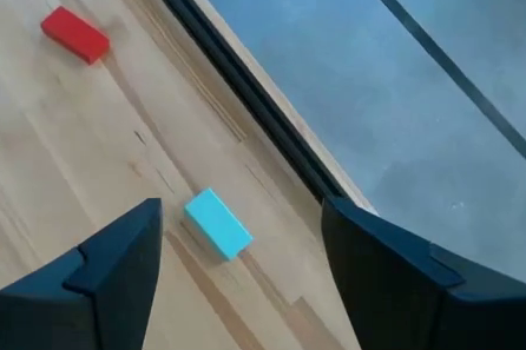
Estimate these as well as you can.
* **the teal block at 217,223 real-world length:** 0.062 meters.
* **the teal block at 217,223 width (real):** 0.031 meters.
